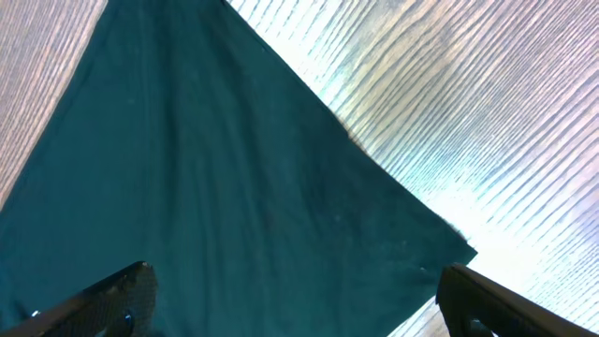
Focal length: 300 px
tool tip to the dark fabric at pixel (198,173) (metres): 0.228
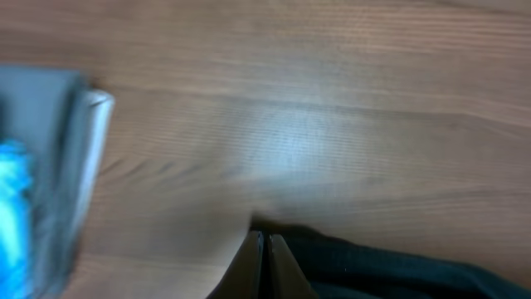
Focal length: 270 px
tool tip to the dark fabric at pixel (43,106) (metres): 0.268
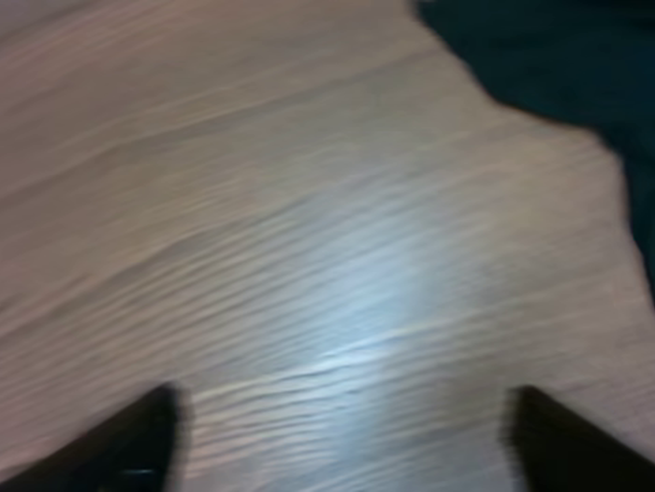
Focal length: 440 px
tool tip to the dark fabric at pixel (654,70) (metres): 0.353
